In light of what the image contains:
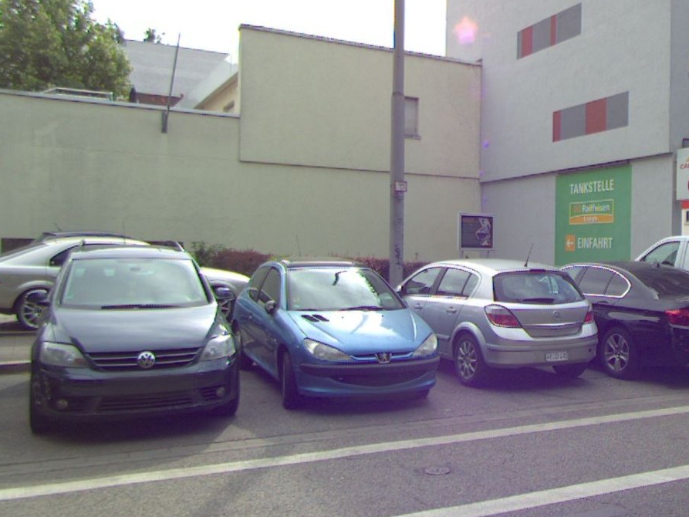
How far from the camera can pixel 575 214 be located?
68.8 feet

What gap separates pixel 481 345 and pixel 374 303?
1.39m

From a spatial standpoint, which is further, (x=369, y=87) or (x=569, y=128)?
(x=369, y=87)

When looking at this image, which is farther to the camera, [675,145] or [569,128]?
[569,128]

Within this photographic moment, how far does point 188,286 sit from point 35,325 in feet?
16.5

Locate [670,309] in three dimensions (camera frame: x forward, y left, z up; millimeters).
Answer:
(8778, -3979, -611)

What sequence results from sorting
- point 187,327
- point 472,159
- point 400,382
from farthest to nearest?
1. point 472,159
2. point 400,382
3. point 187,327

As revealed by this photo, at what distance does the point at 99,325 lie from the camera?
6.78 m

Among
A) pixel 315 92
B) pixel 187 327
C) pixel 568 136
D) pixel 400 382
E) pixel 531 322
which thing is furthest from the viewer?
pixel 315 92

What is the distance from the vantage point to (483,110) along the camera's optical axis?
84.3 ft

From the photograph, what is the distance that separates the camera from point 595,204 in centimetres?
2010

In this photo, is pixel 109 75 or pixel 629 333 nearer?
pixel 629 333

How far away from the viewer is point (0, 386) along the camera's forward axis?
30.2 ft

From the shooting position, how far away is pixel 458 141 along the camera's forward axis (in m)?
26.0

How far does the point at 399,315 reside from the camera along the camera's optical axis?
8013 millimetres

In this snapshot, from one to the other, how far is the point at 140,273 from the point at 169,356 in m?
3.15

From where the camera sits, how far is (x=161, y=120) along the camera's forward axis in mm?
22624

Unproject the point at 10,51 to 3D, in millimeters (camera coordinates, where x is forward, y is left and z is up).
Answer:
(33154, 13033, 7936)

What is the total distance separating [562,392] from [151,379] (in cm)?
433

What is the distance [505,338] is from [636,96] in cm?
1225

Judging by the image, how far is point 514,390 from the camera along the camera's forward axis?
855cm

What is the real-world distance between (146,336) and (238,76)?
17556 millimetres

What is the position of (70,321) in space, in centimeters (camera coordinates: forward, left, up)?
(694, 226, -51)
